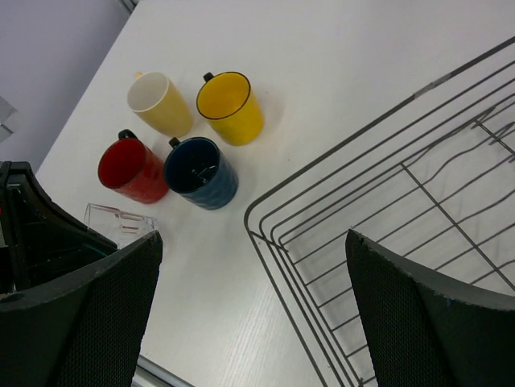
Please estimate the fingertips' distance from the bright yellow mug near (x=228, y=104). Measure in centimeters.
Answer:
41.7 cm
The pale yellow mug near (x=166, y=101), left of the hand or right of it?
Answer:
left
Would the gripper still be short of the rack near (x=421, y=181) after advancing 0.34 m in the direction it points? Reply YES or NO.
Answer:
NO
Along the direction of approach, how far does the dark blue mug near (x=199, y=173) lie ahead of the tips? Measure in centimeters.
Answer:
27.7 cm
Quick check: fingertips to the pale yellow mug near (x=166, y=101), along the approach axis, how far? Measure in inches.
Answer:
13.9 in
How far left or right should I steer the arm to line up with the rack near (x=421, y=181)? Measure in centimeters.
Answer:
right by 21.9 cm
